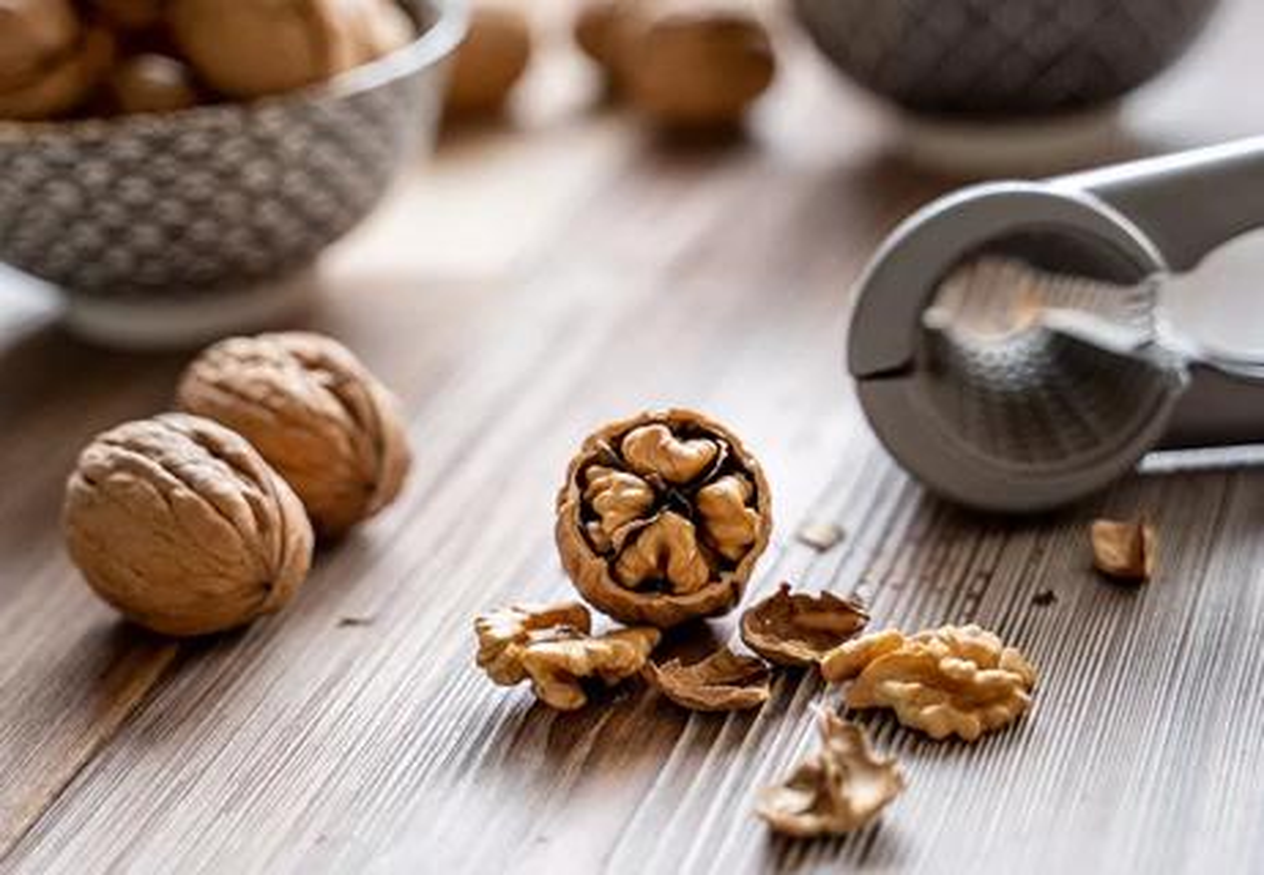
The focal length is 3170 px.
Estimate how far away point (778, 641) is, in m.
0.48
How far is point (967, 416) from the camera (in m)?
0.52
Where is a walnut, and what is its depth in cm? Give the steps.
Pixel: (184, 526)
Edges: (72, 474), (302, 581)
Apparent size = √((302 − 72)² + (581 − 474)²) = 254 px
Real size ≈ 3.9 cm
Depth = focal length × real size / apparent size = 3170 × 3.9 / 254 = 48.7 cm
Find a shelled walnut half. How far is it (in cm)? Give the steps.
Pixel: (663, 518)
Edges: (597, 608), (726, 430)
Apparent size = √((726 − 597)² + (608 − 430)²) = 220 px
Real size ≈ 3.4 cm
Depth = focal length × real size / apparent size = 3170 × 3.4 / 220 = 49.0 cm
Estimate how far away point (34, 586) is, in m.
0.52
